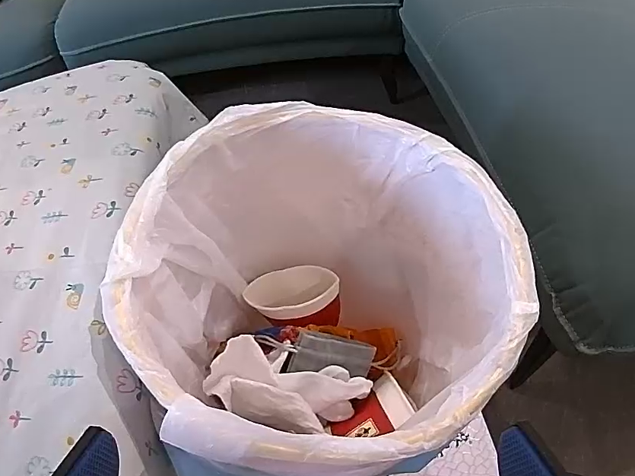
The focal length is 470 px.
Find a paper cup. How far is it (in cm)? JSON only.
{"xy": [300, 295], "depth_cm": 42.3}
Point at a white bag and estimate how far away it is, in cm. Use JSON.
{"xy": [363, 195], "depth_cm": 37.9}
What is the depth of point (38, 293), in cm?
28.2
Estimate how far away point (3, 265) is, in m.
0.296
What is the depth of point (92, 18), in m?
0.712
